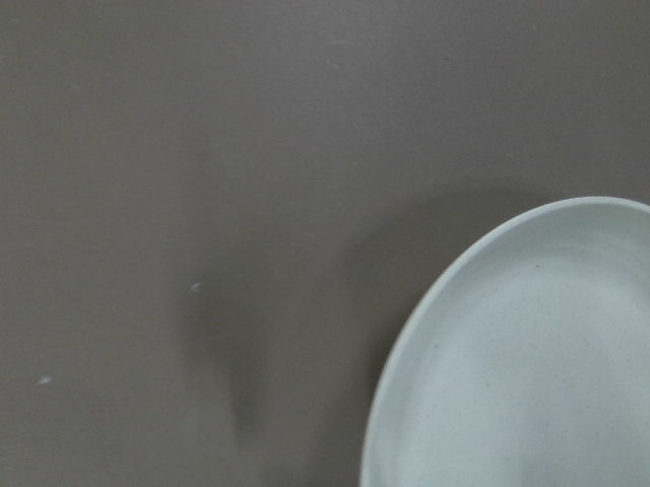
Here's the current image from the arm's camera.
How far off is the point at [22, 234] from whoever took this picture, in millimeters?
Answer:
Maybe 153 millimeters.
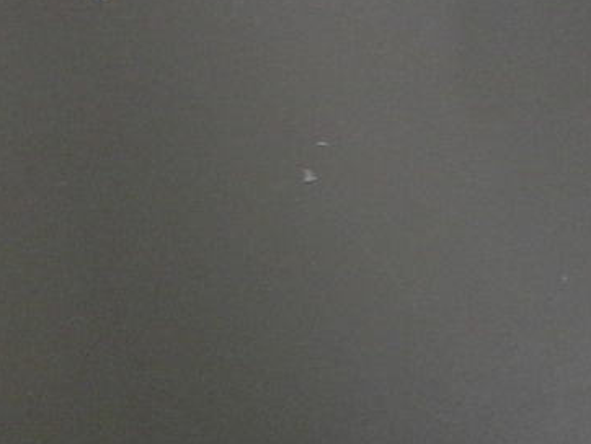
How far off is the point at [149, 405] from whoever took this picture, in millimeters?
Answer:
Maybe 318 millimeters.
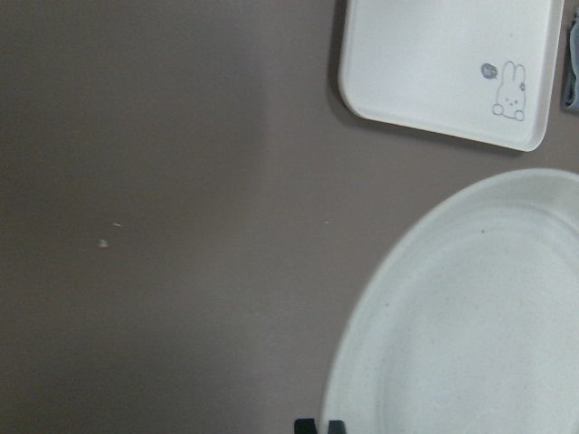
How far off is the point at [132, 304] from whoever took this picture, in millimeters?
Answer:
Maybe 304 millimeters.
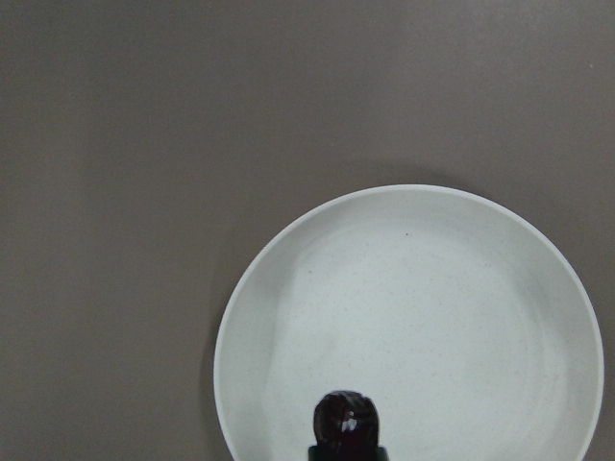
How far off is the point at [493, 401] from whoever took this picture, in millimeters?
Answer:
Maybe 250 millimeters.
